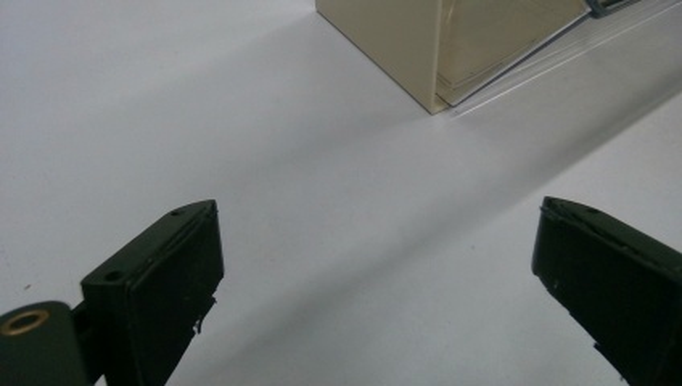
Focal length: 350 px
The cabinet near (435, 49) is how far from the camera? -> Maybe 16.6 cm.
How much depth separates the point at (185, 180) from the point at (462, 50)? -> 4.4 cm more distance.
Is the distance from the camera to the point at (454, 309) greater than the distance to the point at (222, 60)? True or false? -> False.
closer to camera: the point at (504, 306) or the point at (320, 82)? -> It looks like the point at (504, 306) is nearer.
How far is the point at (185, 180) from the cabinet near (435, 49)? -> Roughly 13.4 cm in a straight line.
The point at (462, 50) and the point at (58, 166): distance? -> That's roughly 22.5 cm.
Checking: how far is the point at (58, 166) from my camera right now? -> Estimated at 16.8 cm.
